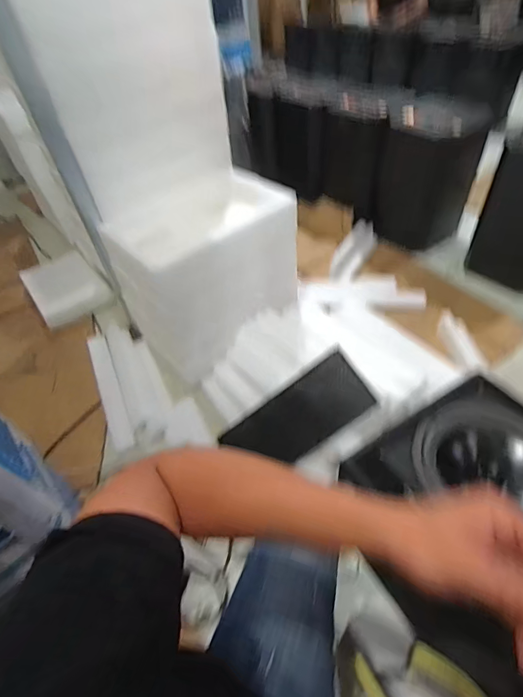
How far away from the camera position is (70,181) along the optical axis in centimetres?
128.7

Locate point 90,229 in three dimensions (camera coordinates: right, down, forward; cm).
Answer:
(-64.4, -44.8, 142.2)

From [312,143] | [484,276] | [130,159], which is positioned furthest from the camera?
[312,143]

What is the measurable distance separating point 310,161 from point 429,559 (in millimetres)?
2282

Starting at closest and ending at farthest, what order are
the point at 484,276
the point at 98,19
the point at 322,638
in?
the point at 322,638, the point at 98,19, the point at 484,276

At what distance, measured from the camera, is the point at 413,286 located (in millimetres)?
1806

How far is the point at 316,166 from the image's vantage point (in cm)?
216.4

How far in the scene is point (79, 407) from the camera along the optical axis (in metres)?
1.598

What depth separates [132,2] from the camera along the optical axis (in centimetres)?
105.9

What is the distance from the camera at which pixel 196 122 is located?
4.382ft

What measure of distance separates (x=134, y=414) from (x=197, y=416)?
25.1 cm

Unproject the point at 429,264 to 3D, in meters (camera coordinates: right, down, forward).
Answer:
(0.854, -0.430, 1.923)

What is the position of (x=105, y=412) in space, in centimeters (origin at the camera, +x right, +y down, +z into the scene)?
(-60.7, 24.9, 146.6)

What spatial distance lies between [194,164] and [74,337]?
99.2cm

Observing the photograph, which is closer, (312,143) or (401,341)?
(401,341)

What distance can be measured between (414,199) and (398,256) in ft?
0.921

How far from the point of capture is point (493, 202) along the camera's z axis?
1.653 m

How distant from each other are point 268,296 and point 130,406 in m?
0.687

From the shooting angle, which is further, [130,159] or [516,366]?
[516,366]

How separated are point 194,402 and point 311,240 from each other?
122.1 cm

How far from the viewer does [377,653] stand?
58.2 centimetres

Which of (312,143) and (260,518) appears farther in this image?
(312,143)

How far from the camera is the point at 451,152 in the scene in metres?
1.712
